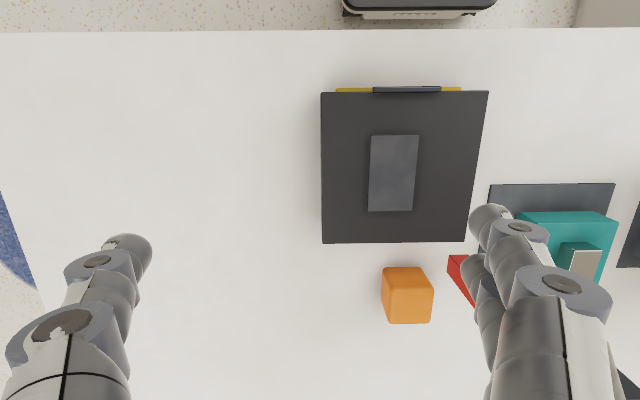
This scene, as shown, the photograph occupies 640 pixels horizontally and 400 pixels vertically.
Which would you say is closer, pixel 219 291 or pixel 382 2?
pixel 219 291

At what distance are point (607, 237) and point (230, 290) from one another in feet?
1.97

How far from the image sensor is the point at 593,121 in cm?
44.6

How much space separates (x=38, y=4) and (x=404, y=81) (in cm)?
138.3

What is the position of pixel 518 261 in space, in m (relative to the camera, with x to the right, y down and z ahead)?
(0.054, 0.017, 0.080)

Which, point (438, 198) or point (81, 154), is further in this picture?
point (81, 154)

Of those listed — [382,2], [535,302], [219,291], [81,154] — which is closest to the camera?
[535,302]

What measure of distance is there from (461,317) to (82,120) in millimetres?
711

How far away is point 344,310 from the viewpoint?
1.810 ft

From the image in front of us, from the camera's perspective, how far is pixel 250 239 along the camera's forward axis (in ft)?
1.65

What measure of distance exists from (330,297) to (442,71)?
409 millimetres

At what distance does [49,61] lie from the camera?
41.0 centimetres

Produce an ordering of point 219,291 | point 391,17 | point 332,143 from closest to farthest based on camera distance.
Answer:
1. point 332,143
2. point 219,291
3. point 391,17

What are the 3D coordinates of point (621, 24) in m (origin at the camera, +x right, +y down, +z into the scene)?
(0.930, -0.541, 0.920)

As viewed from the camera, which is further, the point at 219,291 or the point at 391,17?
the point at 391,17

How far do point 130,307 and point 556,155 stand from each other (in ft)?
1.88

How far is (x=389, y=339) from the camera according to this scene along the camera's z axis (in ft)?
1.89

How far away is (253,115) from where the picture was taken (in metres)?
0.44

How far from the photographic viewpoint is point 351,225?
0.41 metres

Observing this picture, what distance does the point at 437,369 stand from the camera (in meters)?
0.60

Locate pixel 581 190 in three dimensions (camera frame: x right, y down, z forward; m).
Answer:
(0.417, -0.015, 0.476)

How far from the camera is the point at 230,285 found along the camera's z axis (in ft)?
1.74

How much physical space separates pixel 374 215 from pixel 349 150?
0.312ft
